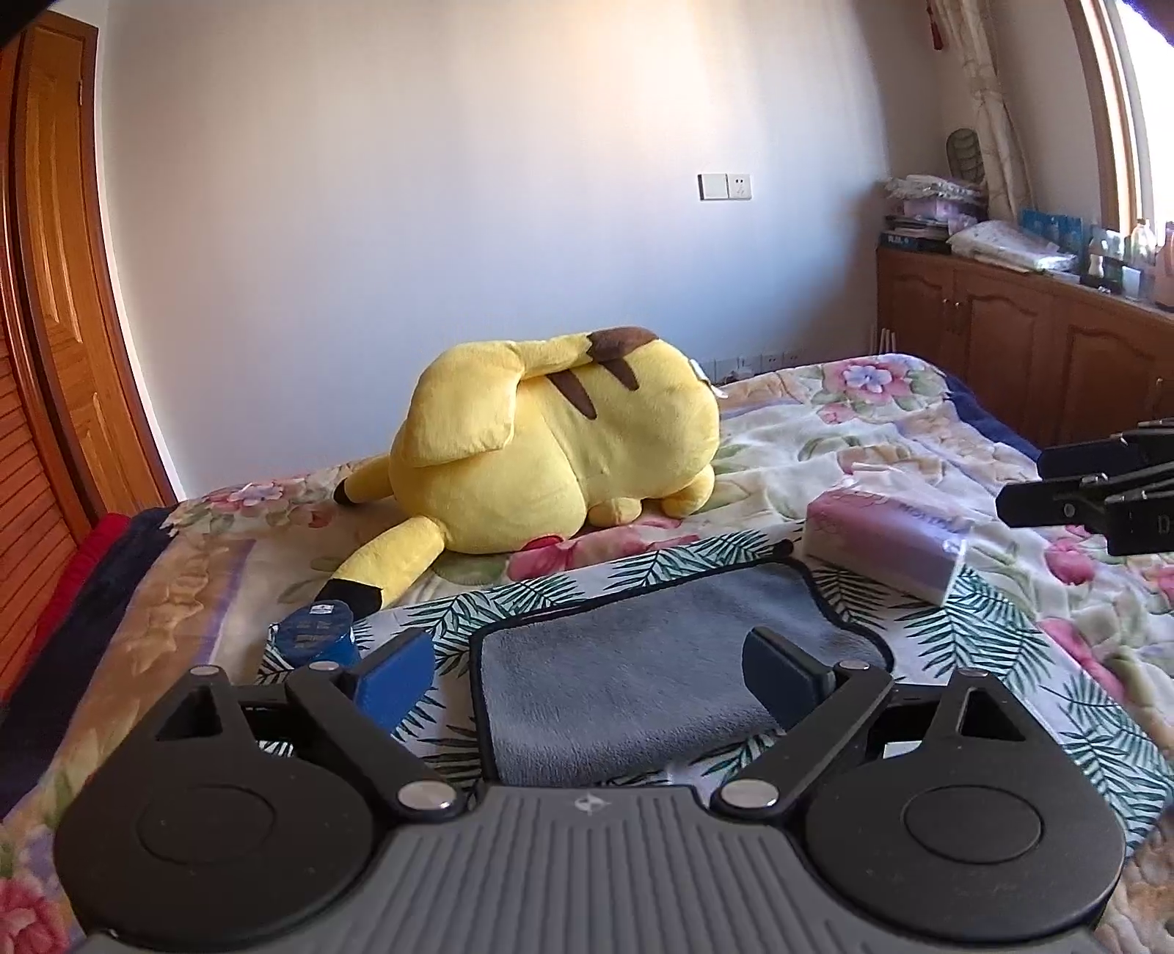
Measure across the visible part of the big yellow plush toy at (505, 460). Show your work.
Physical size ≈ 22.9 cm
Opposite edges: (469, 343), (531, 540)
Size in pixels = sqrt((531 - 469)^2 + (540 - 343)^2) = 207 px
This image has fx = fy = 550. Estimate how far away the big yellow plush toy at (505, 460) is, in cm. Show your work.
Distance = focal length * physical size / size in pixels = 550 * 22.9 / 207 = 60.8 cm
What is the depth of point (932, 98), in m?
1.308
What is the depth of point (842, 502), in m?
0.480
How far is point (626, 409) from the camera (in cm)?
60.0
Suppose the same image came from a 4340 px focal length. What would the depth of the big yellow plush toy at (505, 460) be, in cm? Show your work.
Distance = focal length * physical size / size in pixels = 4340 * 22.9 / 207 = 480.1 cm
